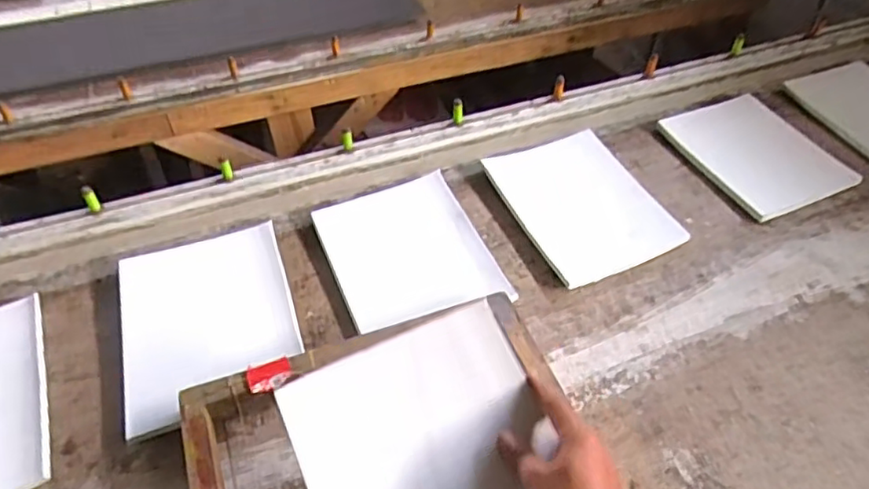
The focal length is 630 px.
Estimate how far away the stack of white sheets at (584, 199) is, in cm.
97.1
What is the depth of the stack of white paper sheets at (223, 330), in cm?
82.4
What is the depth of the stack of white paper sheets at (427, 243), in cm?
89.3
